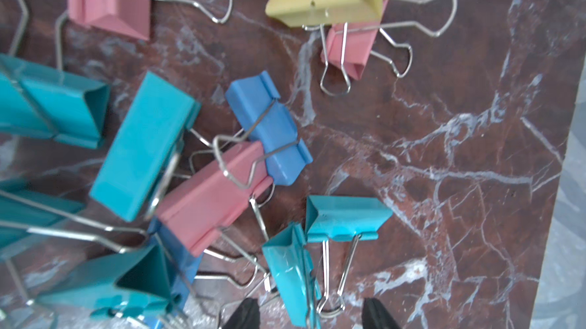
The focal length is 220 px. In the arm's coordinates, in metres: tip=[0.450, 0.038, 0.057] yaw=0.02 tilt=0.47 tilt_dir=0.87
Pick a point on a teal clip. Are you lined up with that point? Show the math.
Teal clip: at (292, 275)
Spot straight below the gripper: (297, 278)
Error right in the image ≈ -0.002 m
Error up in the image ≈ 0.001 m
Image right, in the arm's axes = (cos(yaw), sin(yaw)) = (cos(0.02), sin(0.02)) = (1.000, 0.020)
Image up, in the arm's axes = (-sin(yaw), cos(yaw)) = (-0.020, 1.000)
Move = error right · image right + error up · image up = -0.002 · (1.000, 0.020) + 0.001 · (-0.020, 1.000) = (-0.002, 0.001) m
New position = tip + move = (0.450, 0.038) + (-0.002, 0.001) = (0.448, 0.039) m
Length of the move = √((-0.002)² + 0.001²) = 0.002 m
Lined up (within 0.02 m)? 0.002 < 0.02, so yes
